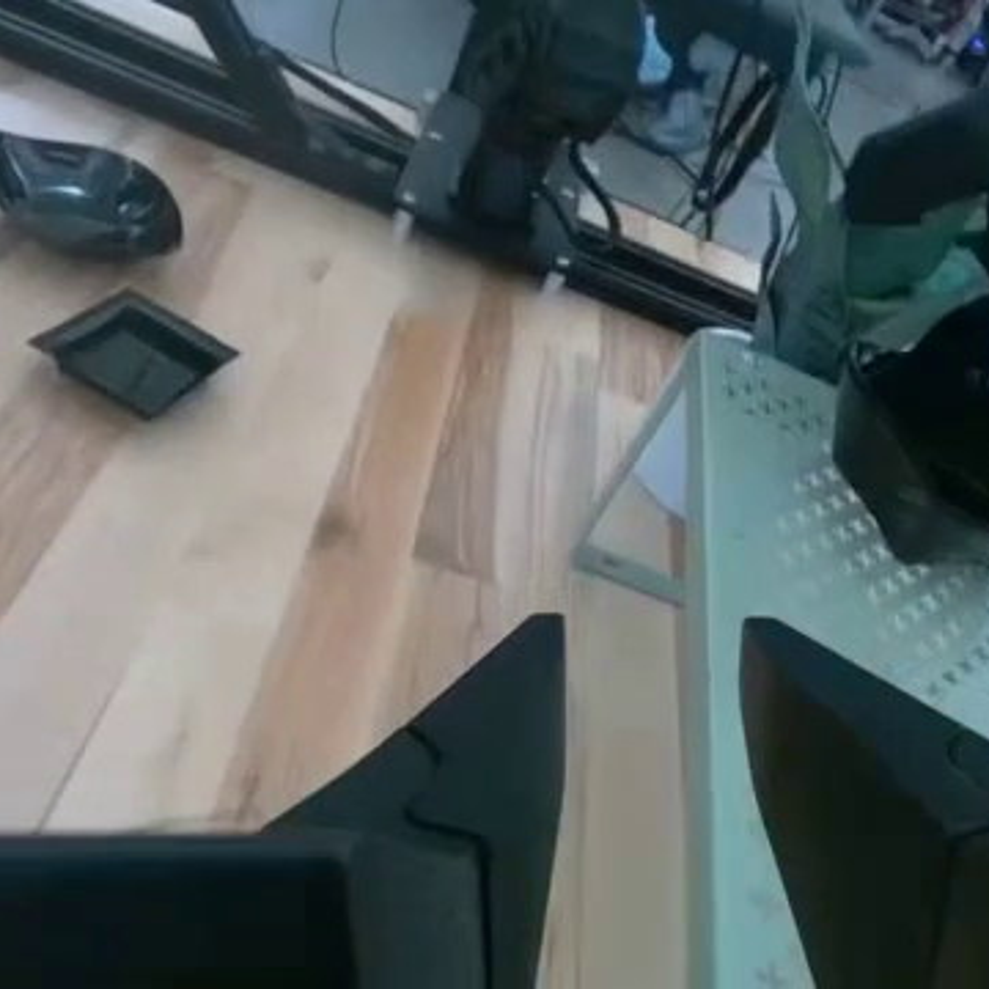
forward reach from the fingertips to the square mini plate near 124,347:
30.7 cm.
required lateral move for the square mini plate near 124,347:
Left.
